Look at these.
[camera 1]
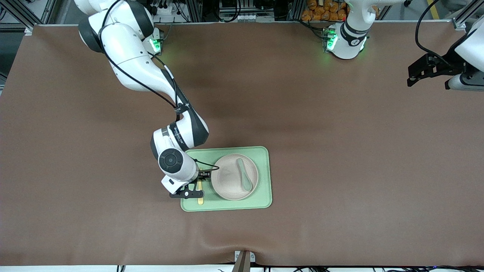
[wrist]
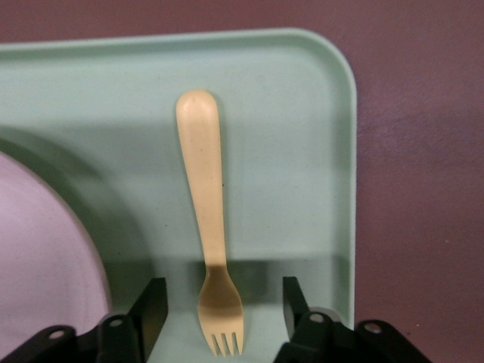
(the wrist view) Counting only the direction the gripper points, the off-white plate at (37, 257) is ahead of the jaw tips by 0.7 cm.
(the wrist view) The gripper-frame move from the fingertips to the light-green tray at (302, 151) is 4.3 cm to the right, 7.7 cm up and 0.4 cm forward.
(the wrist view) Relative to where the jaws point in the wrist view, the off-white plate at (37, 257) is 1.6 cm up.
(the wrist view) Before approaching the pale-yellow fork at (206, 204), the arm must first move 0.9 cm to the left and 4.9 cm up.
